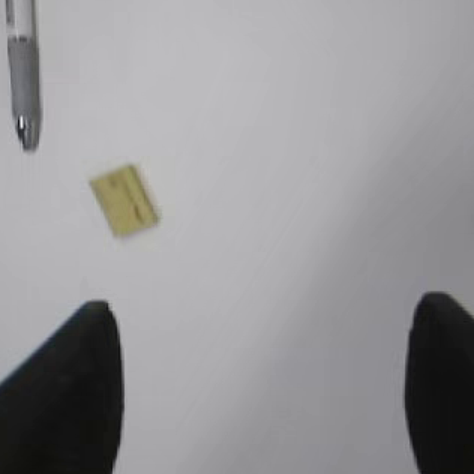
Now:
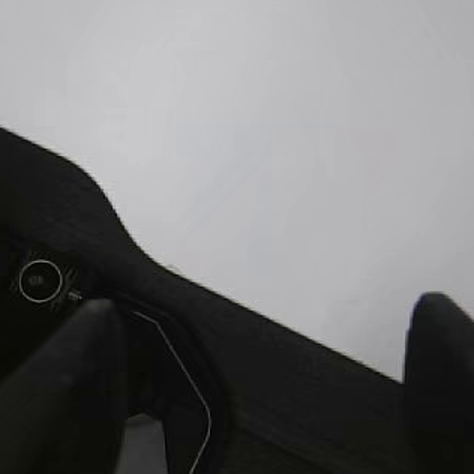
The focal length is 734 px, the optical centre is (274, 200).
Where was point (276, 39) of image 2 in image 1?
[260, 383]
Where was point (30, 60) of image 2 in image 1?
hidden
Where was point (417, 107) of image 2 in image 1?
[378, 447]
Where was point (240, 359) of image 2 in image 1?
hidden
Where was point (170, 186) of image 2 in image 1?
out of view
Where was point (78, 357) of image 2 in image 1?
on the gripper
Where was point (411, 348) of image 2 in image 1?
on the gripper
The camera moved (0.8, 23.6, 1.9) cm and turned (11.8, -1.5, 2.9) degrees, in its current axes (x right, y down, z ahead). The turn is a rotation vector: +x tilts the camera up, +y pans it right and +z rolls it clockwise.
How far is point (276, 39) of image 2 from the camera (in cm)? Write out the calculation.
In image 1: (260, 383)
Lens distortion: small
Corrected for the turn = (260, 383) rotated by (-11.8, 1.5, -2.9) degrees = (293, 555)
Parallax in y = 555 − 39 = 516 px
Pixels from centre = 555 − 200 = 355 px
Depth = (focal length × move down − pixels from centre × move ahead) / parallax = (734 × 23.6 − 355 × 1.9) / 516 = (17322.4 − 674.5) / 516 = 16647.9 / 516 = 32.3 cm
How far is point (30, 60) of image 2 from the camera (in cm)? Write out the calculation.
In image 1: hidden, so can't triangulate
Depth by eye ≈ 32.4 cm
